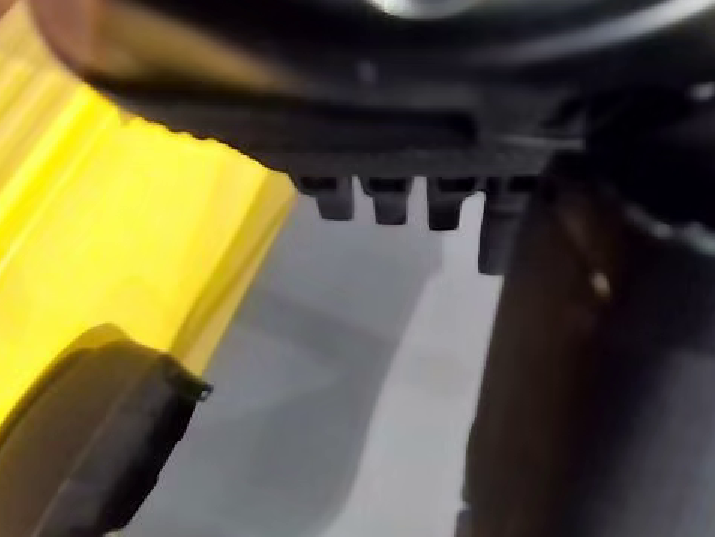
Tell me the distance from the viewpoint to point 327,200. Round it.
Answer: 11 centimeters.
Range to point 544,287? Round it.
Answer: 5 centimeters.
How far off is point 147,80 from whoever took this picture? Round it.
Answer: 5 centimeters.
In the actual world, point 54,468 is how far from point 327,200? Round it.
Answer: 25 centimeters.
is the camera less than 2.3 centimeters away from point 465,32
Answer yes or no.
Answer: No.
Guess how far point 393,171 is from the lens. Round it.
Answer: 7 centimeters.
